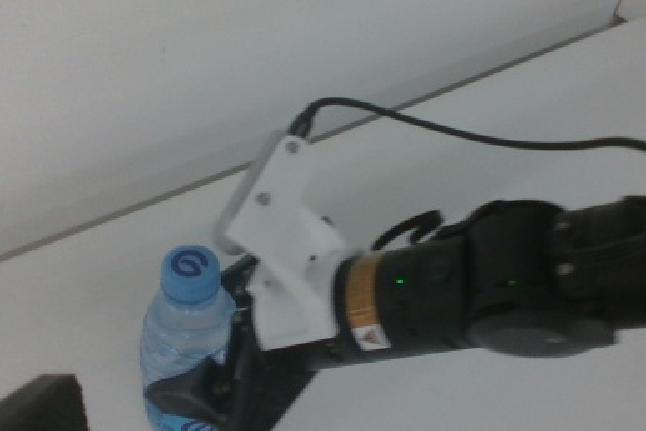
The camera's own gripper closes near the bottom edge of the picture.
Prompt: Which direction and how far sideways to align the fingertips with the bottle?
Response: It comes to 9.6 centimeters left.

Prompt: How far must you still advance to be level with the bottle?
Response: Still 28.7 centimeters.

